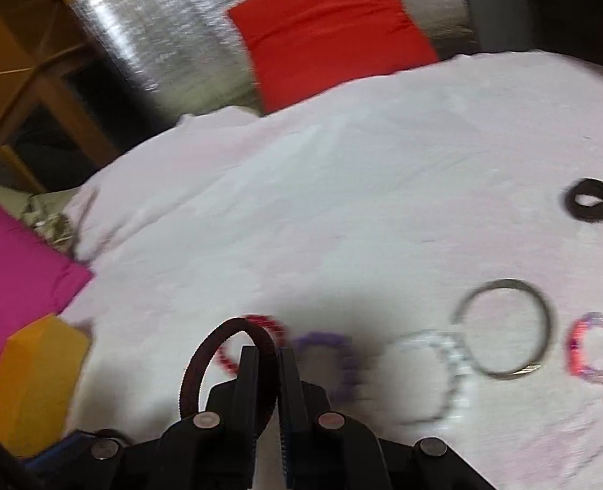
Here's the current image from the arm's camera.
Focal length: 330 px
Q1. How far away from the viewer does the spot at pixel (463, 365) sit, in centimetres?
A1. Approximately 15.9 cm

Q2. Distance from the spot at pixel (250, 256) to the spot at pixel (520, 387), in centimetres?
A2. Approximately 24.9 cm

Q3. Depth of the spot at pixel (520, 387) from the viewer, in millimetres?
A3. Approximately 135 mm

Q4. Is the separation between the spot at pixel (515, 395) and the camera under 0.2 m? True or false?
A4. True

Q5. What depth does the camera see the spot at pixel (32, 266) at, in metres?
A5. Approximately 0.451 m

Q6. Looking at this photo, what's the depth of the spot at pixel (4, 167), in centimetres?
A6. Approximately 78.0 cm

